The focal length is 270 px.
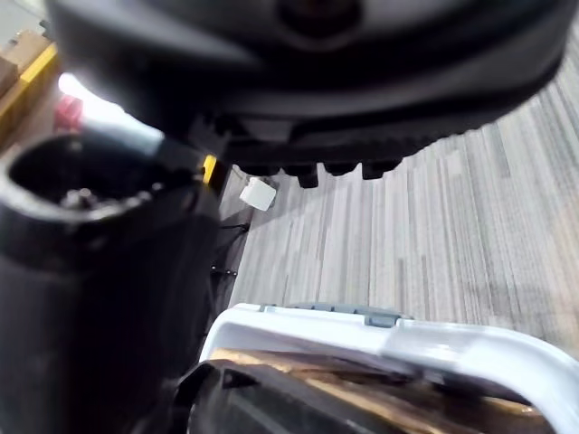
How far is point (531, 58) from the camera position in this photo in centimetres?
4.6

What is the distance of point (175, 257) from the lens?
63 mm

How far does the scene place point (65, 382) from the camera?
5.3 centimetres

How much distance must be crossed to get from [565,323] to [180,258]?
0.720 m

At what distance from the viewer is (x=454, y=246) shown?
27.99 inches

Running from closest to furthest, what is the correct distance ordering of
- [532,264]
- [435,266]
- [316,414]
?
[316,414], [532,264], [435,266]

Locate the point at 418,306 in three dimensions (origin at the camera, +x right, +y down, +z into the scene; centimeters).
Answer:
(32.7, 21.6, 72.8)

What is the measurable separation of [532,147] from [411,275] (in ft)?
1.405

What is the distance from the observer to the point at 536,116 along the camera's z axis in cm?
66.7

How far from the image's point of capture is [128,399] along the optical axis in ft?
0.214

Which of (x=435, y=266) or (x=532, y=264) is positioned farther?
(x=435, y=266)

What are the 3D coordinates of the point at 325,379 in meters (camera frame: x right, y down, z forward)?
(0.019, 0.101, 0.179)

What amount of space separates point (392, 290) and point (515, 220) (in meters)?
0.349

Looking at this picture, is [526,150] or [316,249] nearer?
[526,150]

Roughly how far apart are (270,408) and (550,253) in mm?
681

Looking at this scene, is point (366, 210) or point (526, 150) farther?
point (366, 210)

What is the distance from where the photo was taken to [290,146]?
0.211 ft

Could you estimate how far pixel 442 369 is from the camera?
0.442ft

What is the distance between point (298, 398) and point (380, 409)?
43 millimetres

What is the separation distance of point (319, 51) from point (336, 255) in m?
0.985

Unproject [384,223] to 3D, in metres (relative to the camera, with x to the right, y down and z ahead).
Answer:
(0.294, -0.003, 0.895)

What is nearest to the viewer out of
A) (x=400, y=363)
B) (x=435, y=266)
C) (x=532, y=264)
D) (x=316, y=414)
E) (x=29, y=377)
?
(x=29, y=377)

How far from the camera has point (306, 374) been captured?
0.631 feet
